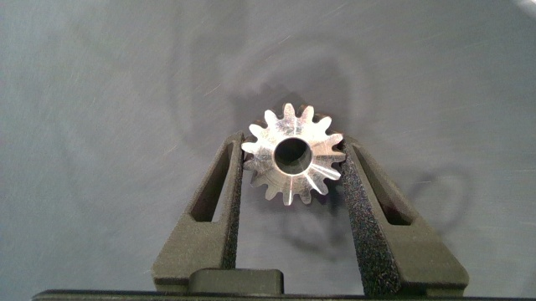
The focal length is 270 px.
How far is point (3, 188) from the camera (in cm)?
14.9
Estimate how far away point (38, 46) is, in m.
0.135
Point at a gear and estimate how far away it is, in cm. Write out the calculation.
Pixel: (304, 166)
Endpoints: (288, 103), (297, 193)
Size in pixels = sqrt((297 - 288)^2 + (193 - 103)^2) = 90 px
Actual size ≈ 3.8 cm
Distance = focal length * actual size / size in pixels = 270 * 3.8 / 90 = 11.4 cm
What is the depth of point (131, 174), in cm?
14.7
